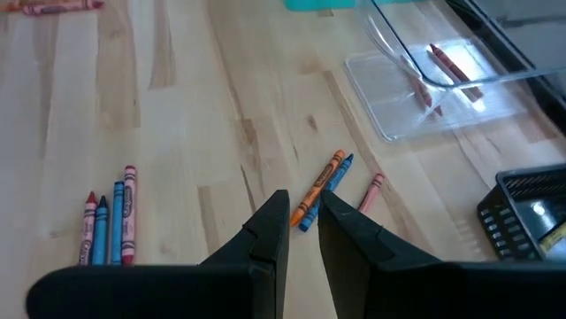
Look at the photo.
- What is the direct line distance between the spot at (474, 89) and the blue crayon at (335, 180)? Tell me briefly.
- ~22.7 cm
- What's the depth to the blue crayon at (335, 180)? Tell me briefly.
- About 26.7 cm from the camera.
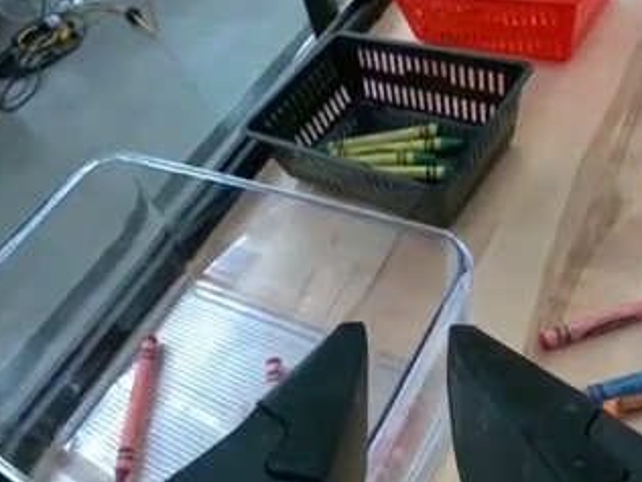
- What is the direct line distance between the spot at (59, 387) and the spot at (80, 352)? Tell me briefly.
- ~2.3 cm
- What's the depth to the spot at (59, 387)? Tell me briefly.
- About 39.1 cm from the camera.
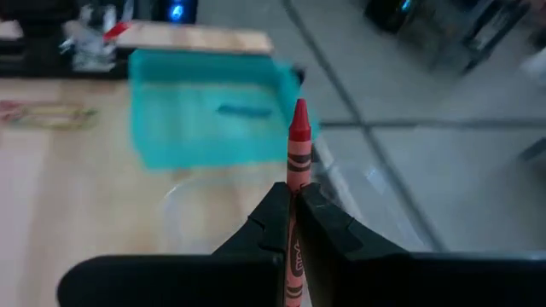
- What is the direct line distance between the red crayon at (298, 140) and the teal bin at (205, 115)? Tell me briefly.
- ~38.1 cm
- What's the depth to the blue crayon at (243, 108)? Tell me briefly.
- About 48.7 cm from the camera.
